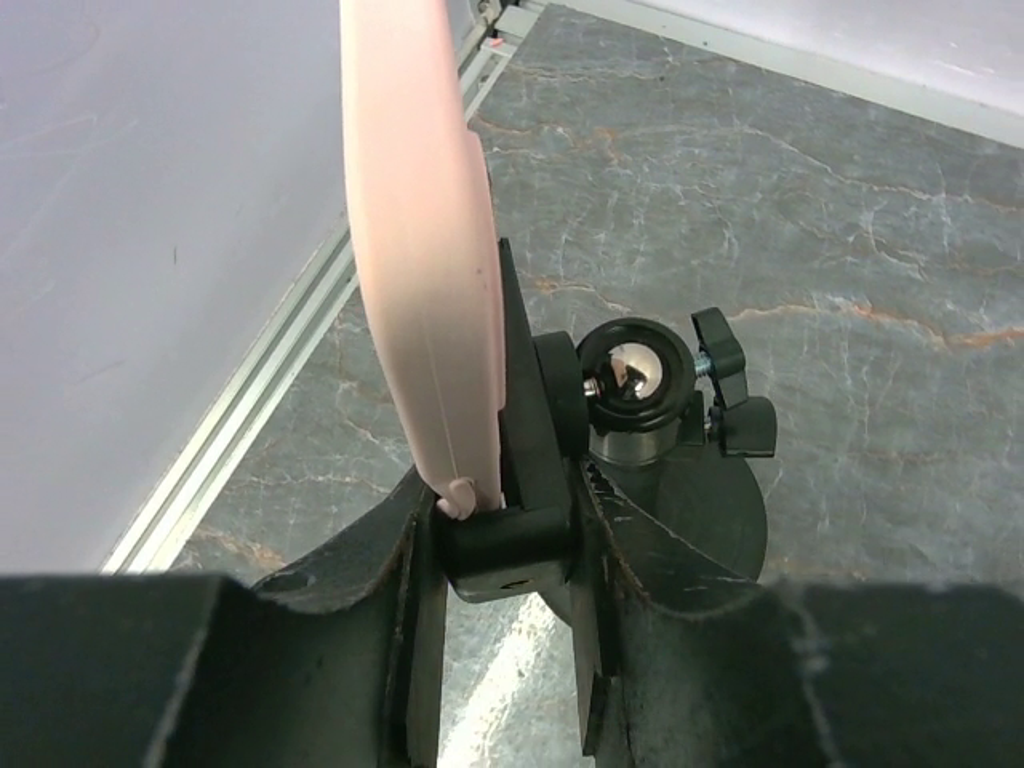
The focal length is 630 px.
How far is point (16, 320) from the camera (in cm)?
28.7
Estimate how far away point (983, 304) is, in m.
0.298
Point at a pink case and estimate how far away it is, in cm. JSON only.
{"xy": [421, 216], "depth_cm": 8.0}
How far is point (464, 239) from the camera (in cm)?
8.2
